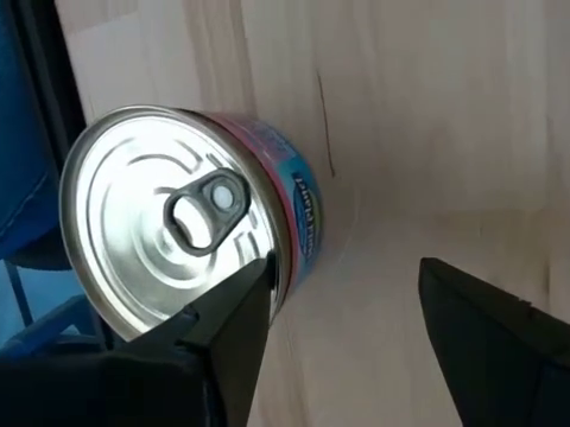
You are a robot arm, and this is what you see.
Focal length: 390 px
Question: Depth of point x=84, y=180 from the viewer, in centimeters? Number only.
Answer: 12.4

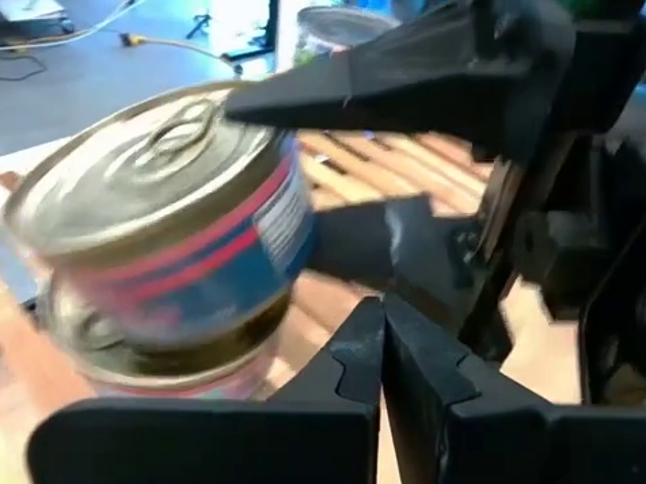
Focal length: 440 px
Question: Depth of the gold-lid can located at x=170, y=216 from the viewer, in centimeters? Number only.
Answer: 10.3

